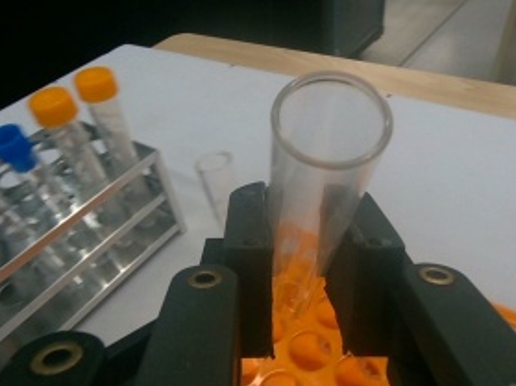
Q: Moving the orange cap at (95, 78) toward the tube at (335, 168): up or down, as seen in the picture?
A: Down.
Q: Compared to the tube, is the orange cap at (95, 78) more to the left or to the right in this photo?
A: Left.
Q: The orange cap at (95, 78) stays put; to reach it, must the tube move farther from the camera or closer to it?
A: Farther.
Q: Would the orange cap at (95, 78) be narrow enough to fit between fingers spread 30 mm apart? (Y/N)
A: Y.
